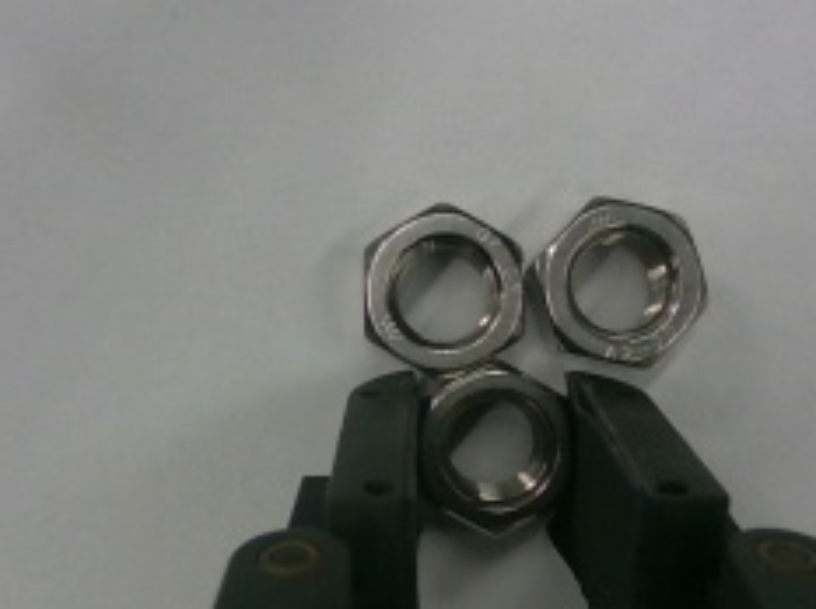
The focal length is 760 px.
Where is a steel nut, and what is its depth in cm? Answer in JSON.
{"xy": [443, 232], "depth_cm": 9.7}
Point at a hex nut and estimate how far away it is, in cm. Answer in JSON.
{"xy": [506, 505], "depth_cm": 9.2}
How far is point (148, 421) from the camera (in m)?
0.11
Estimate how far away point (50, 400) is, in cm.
11.0
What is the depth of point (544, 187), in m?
0.11
